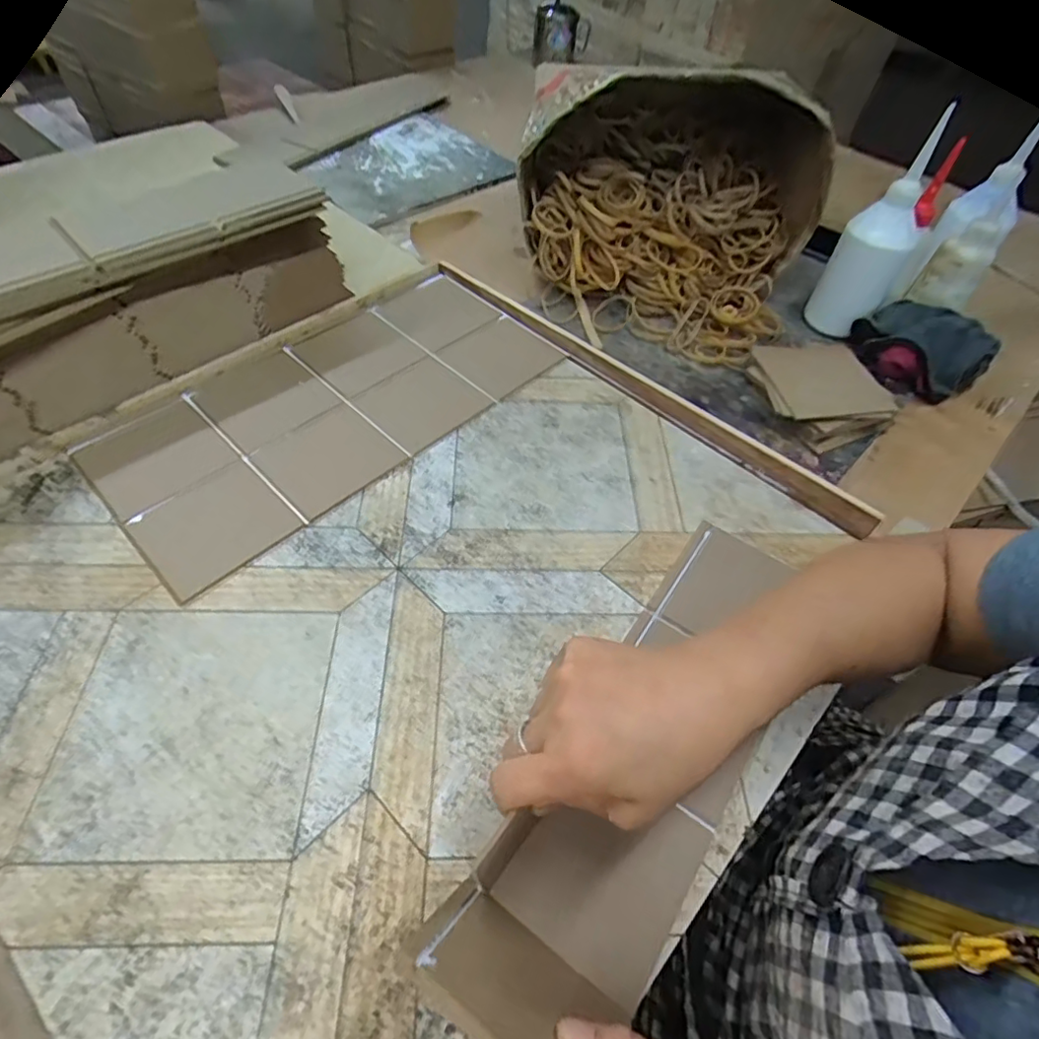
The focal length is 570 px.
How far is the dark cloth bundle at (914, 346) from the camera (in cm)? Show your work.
Endpoints: (854, 322), (985, 373)
Physical span ≈ 15.2 cm
Span in the image = √((985 - 854)² + (373 - 322)²) = 141 px
Depth = focal length · physical span / span in the image = 570 · 15.2 / 141 = 61.4 cm
